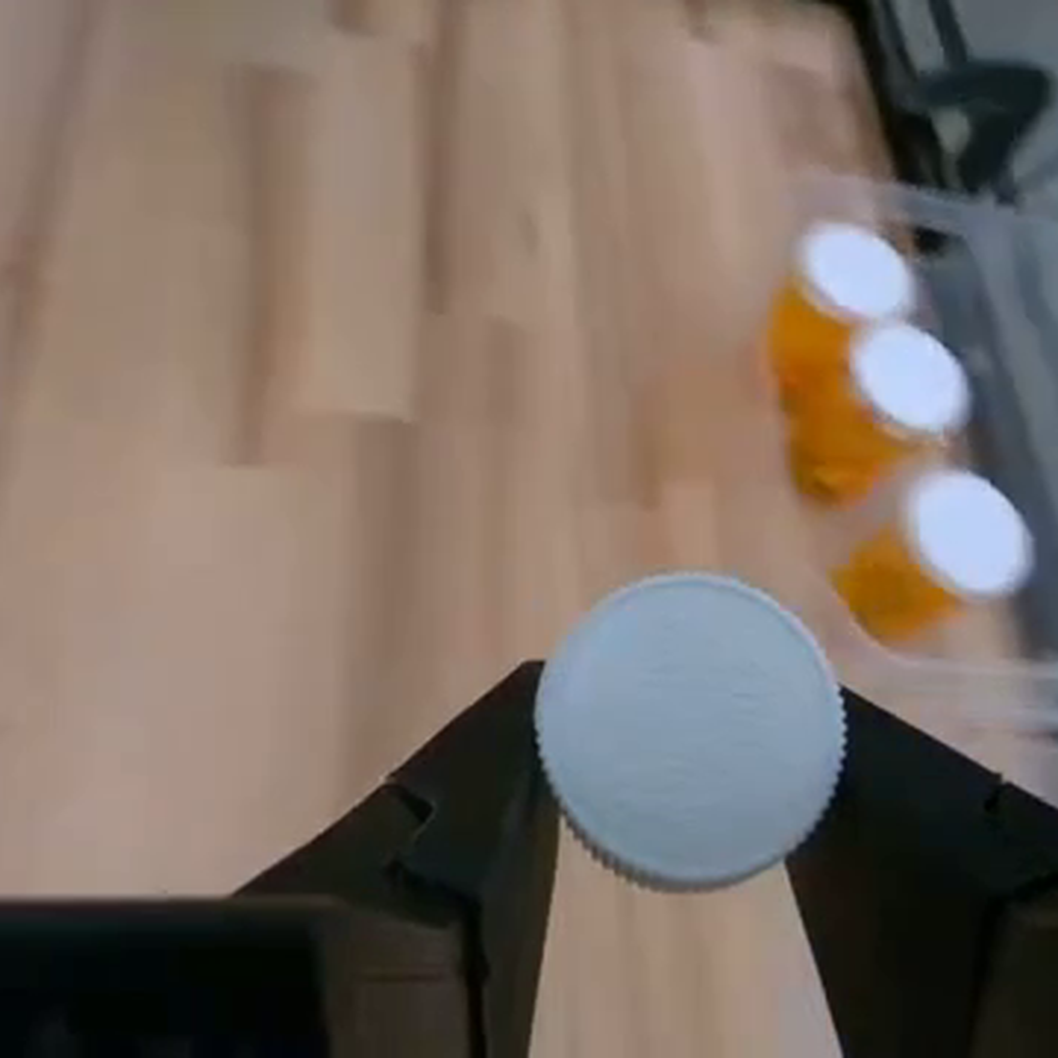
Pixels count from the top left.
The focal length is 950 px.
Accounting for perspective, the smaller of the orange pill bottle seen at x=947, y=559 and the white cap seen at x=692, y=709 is the white cap.
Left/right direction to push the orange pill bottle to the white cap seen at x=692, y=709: left.
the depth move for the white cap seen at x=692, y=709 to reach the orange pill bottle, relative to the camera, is farther
